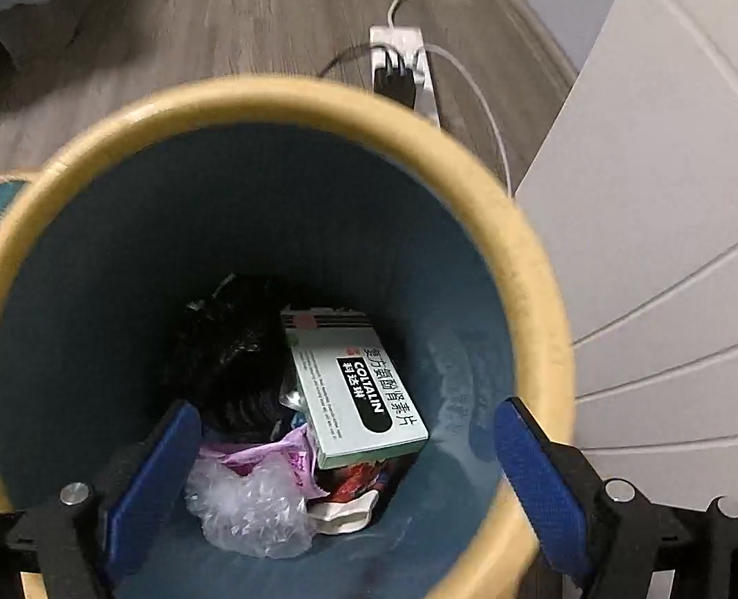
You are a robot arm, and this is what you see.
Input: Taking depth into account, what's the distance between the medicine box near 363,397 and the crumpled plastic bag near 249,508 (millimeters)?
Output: approx. 104 millimeters
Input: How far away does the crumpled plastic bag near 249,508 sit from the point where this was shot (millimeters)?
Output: approx. 236 millimeters
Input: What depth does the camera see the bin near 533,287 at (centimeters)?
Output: approx. 13.9 centimeters
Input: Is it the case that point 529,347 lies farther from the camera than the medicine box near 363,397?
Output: no
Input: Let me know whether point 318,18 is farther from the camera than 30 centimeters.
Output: yes
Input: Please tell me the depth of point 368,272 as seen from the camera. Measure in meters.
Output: approx. 0.261 meters
